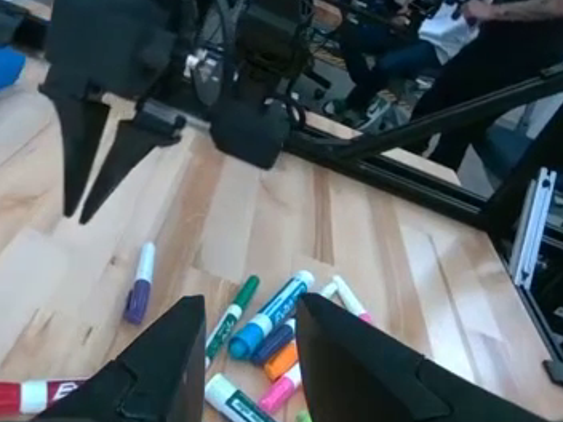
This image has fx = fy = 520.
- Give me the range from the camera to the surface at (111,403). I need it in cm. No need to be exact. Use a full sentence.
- The distance from the camera to the surface at (111,403) is 6 cm.
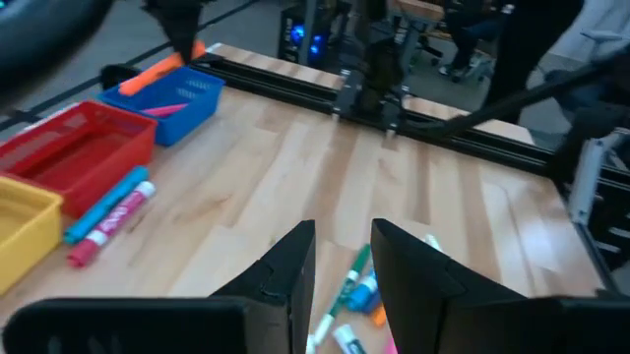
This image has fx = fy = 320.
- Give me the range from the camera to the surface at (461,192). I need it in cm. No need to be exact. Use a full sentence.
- The distance from the camera to the surface at (461,192) is 51 cm.
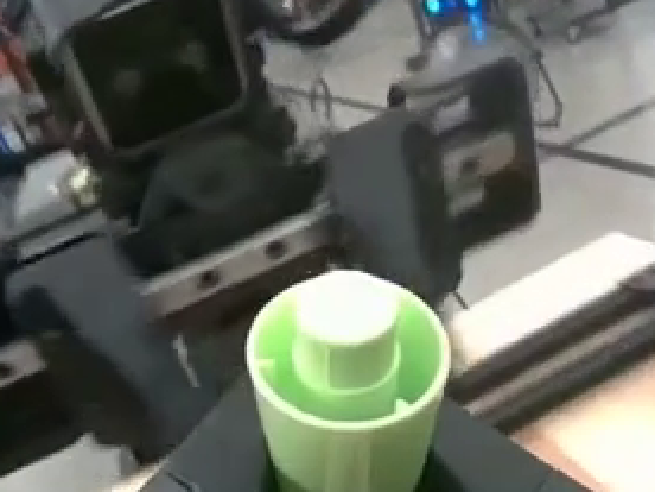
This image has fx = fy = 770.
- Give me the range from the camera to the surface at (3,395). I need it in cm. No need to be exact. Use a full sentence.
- The distance from the camera to the surface at (3,395) is 20 cm.
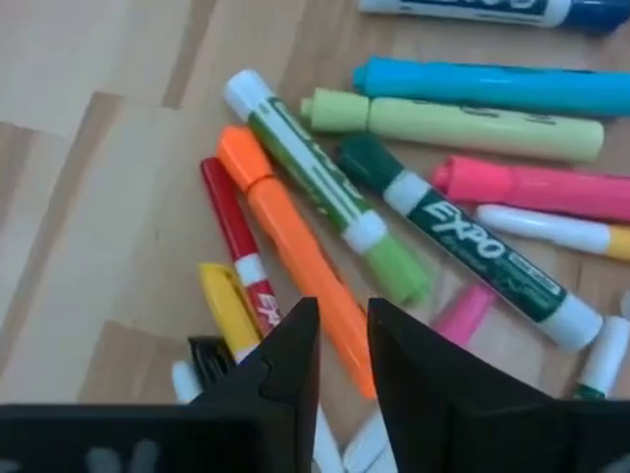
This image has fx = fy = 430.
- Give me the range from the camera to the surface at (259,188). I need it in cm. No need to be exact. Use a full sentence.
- The distance from the camera to the surface at (259,188) is 17 cm.
